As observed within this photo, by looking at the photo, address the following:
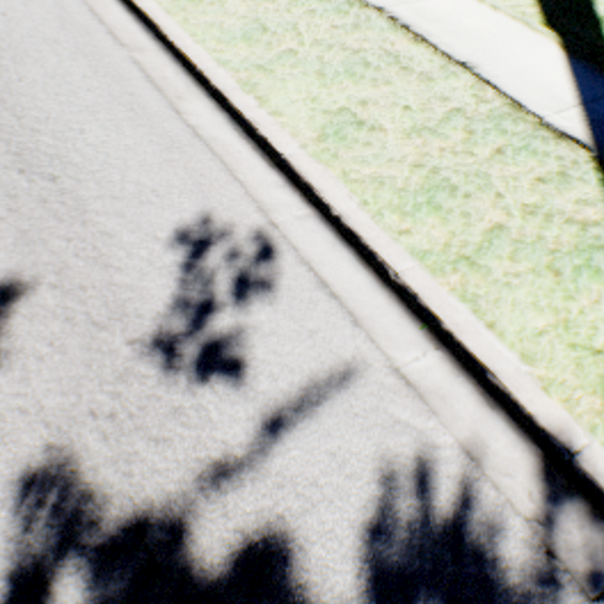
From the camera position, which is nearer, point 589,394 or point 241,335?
point 589,394

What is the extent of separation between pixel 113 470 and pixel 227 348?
831 mm

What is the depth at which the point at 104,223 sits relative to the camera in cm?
469

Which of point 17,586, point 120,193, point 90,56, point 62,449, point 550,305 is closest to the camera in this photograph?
point 17,586

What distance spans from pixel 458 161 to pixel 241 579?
314cm

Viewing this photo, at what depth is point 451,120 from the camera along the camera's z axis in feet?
18.2

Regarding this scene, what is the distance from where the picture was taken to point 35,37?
630 centimetres

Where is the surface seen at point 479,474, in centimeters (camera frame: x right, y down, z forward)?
(84, 77, 366)

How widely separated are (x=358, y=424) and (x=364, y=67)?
344 cm

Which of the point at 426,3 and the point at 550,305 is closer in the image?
the point at 550,305

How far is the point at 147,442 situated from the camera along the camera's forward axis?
3.68m

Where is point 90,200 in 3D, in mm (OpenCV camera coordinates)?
(-1380, -688, 4836)

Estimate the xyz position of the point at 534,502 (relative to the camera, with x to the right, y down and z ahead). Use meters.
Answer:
(1.07, 0.88, 3.58)

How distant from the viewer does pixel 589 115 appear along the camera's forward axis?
5.73 m

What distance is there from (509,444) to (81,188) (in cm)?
309

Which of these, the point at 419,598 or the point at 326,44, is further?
the point at 326,44

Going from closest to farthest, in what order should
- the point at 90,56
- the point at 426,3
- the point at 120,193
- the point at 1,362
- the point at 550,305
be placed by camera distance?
the point at 1,362
the point at 550,305
the point at 120,193
the point at 90,56
the point at 426,3

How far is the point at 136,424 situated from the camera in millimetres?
3743

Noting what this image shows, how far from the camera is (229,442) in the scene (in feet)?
12.1

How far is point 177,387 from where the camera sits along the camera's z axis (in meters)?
3.89

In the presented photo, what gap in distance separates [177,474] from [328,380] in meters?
0.87

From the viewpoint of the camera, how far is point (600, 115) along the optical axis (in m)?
5.74

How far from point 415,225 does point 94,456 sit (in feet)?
7.49
